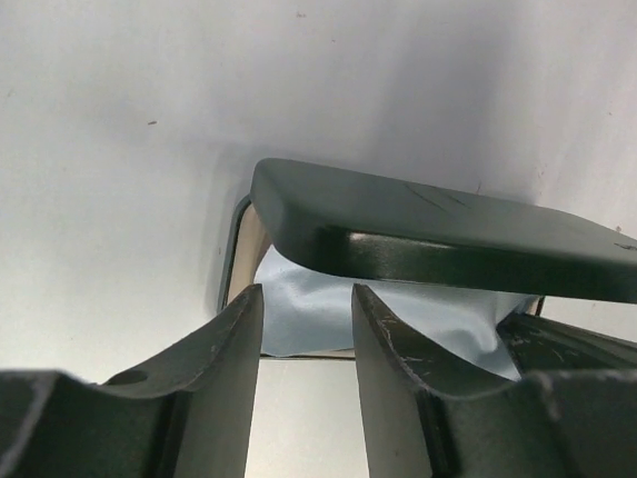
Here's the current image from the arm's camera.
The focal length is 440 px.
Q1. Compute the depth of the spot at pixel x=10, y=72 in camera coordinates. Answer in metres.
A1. Around 0.144 metres

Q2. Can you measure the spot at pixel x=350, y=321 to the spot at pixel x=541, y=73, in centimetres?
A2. Around 15.4 centimetres

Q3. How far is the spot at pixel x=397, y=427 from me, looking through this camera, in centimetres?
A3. Around 7.4 centimetres

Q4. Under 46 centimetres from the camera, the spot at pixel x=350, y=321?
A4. Yes

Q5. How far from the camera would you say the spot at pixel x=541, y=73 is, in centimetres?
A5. Around 21.4 centimetres

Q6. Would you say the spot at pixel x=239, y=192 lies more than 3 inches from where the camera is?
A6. Yes

